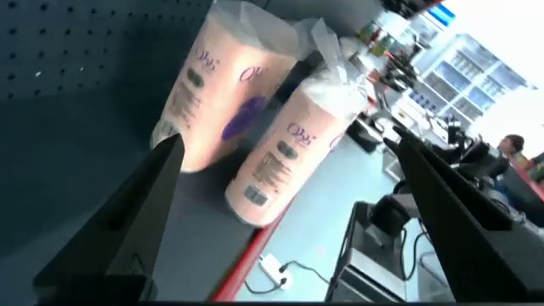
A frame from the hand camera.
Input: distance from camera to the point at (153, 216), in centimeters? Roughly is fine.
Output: 9 centimeters
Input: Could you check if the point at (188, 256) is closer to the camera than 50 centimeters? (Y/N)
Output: Y
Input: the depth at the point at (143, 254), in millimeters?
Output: 87 millimeters
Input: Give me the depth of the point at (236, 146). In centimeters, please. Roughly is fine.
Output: 44 centimeters
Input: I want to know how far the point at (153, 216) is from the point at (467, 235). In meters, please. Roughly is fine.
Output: 0.10 meters
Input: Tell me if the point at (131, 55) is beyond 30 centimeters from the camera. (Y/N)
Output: Y
